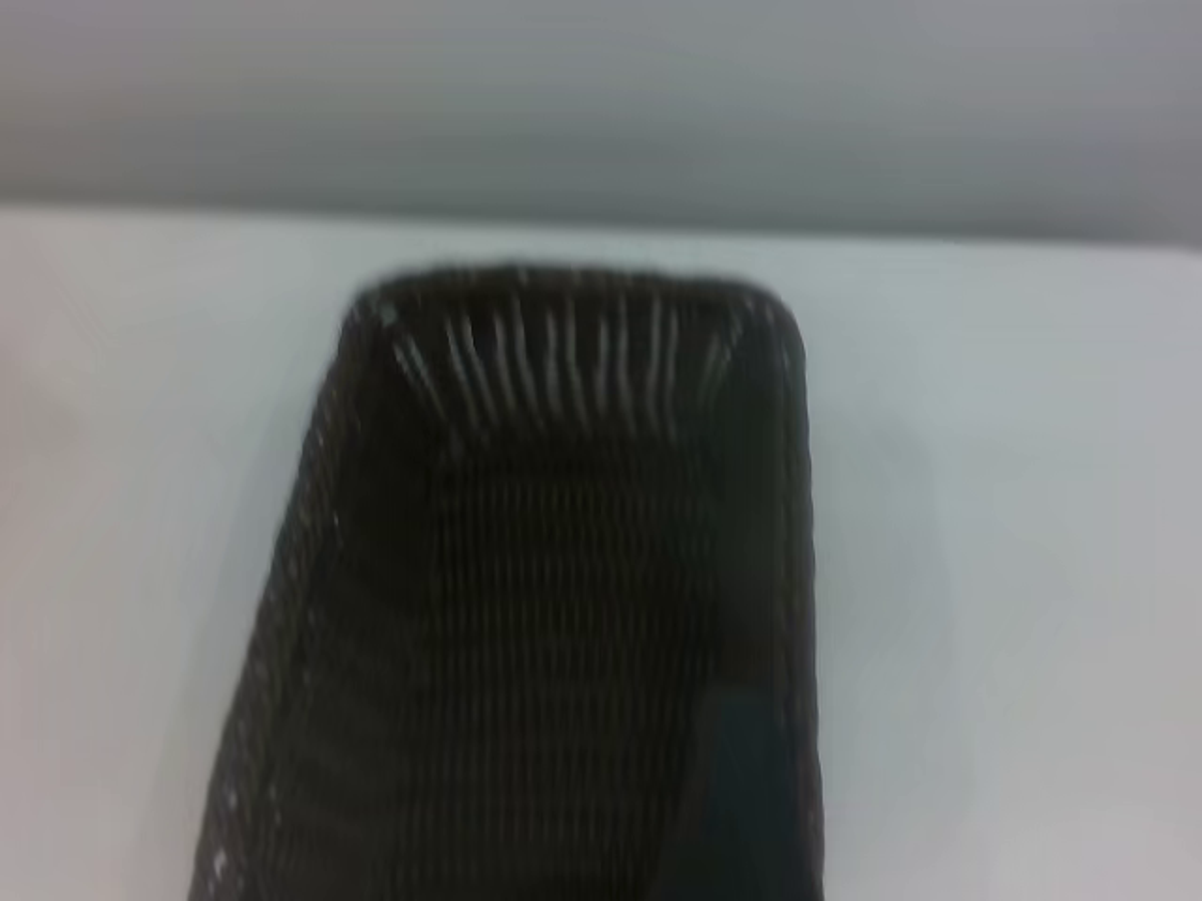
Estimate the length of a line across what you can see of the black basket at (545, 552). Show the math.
Real size ~ 19.9 cm
Edge pixels: (268, 585), (812, 583)
Apparent size = sqrt((812 - 268)**2 + (585 - 583)**2) = 544 px
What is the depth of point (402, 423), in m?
0.521
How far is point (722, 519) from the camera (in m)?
0.525
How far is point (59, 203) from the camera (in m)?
0.746
